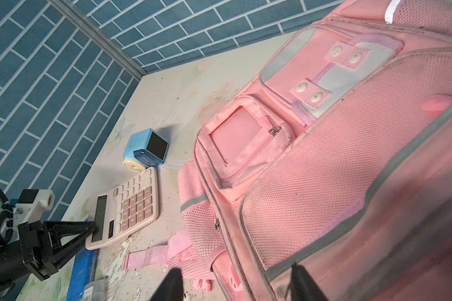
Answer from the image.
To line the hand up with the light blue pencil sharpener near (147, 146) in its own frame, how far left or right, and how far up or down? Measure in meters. You'd move 0.17 meters to the left and 0.13 meters down.
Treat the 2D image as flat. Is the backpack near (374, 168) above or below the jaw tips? In the 2D image, the backpack near (374, 168) is above the jaw tips.
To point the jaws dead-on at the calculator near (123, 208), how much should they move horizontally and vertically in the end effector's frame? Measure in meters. To center the calculator near (123, 208) on the tool axis, the gripper moves 0.21 meters to the left and 0.23 meters down.
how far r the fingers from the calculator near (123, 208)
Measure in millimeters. That's about 432 millimeters.
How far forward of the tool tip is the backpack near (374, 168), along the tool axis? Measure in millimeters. The backpack near (374, 168): 84 millimeters.
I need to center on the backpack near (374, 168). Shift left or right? Right, that's it.
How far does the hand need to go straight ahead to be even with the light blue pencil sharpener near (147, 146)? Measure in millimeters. Approximately 352 millimeters.
